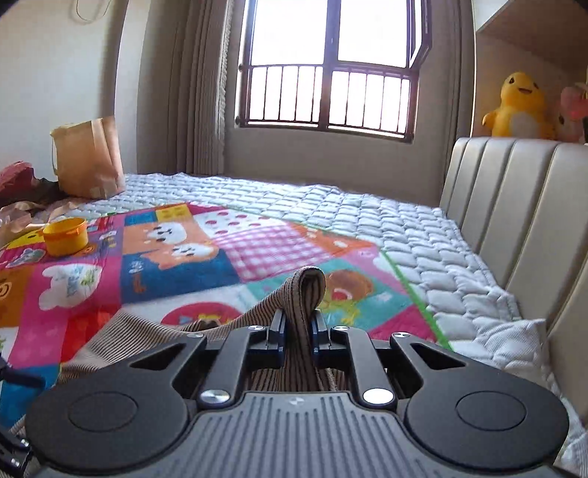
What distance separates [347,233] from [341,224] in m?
0.057

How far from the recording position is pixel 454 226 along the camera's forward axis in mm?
794

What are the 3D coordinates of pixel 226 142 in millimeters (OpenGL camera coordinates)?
(-537, 774, -2089)

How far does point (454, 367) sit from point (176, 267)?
43.4 centimetres

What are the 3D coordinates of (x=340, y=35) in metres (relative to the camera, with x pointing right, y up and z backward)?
(0.346, 1.564, -1.695)

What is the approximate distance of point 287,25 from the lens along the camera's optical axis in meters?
1.760

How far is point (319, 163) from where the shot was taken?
195.8 cm

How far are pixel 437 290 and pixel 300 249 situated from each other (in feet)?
0.912

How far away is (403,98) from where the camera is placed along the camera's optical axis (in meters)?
1.728

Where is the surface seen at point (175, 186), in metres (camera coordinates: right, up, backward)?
(-0.496, 0.221, -1.074)

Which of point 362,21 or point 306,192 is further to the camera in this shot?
point 362,21

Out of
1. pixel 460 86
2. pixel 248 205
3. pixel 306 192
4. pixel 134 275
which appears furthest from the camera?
pixel 460 86

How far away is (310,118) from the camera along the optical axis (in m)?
1.975

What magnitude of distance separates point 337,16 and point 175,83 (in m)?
1.422

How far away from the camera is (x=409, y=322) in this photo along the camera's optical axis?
34.2 centimetres

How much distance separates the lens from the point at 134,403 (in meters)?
0.044

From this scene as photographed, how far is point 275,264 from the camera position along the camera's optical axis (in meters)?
0.497

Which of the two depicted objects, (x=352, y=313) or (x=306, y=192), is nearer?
(x=352, y=313)

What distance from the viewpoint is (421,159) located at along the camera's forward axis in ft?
5.696

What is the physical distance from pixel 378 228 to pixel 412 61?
1472 mm

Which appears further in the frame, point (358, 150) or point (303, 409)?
point (358, 150)

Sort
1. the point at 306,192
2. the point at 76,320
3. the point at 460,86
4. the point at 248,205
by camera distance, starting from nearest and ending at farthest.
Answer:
the point at 76,320
the point at 248,205
the point at 306,192
the point at 460,86

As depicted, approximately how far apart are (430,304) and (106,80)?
82.41 inches
